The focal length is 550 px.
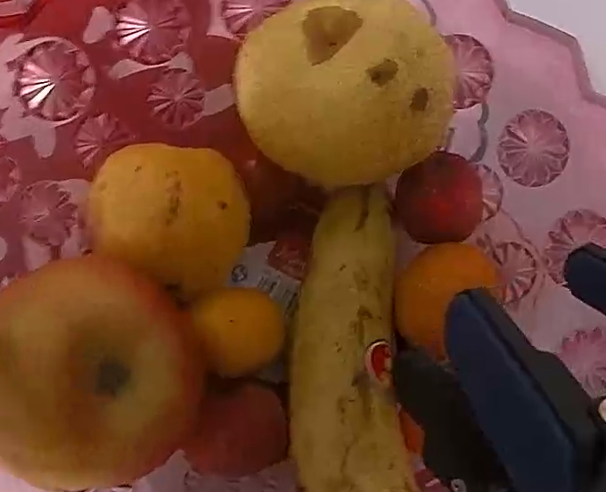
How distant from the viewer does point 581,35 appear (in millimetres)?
290

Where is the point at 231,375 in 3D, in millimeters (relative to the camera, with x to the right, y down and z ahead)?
(-21, 41, 169)

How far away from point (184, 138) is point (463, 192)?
0.109 metres

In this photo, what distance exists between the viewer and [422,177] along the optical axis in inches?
7.41

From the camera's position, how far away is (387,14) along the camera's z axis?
6.17 inches

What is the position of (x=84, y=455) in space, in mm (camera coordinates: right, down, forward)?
(-49, 52, 117)

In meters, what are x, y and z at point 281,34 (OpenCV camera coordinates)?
(-0.006, -0.066, 0.163)

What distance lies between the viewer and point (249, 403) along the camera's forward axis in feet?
0.538

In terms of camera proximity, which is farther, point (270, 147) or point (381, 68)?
point (270, 147)

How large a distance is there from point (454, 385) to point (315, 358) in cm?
6.1

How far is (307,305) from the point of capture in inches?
7.10

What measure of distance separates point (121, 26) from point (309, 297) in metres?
0.120

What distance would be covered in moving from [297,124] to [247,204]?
33mm

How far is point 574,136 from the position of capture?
0.190 meters

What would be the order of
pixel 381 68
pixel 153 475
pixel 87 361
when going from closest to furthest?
pixel 87 361, pixel 381 68, pixel 153 475

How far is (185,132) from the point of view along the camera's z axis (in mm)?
211

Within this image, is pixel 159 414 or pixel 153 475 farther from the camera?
pixel 153 475

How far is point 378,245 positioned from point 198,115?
0.294 ft

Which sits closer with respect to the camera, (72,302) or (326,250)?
(72,302)

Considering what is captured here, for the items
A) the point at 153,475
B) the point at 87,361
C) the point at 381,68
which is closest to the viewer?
the point at 87,361

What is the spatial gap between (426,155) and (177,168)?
80 mm

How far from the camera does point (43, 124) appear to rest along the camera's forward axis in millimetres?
177

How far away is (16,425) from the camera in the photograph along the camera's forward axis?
0.109 meters
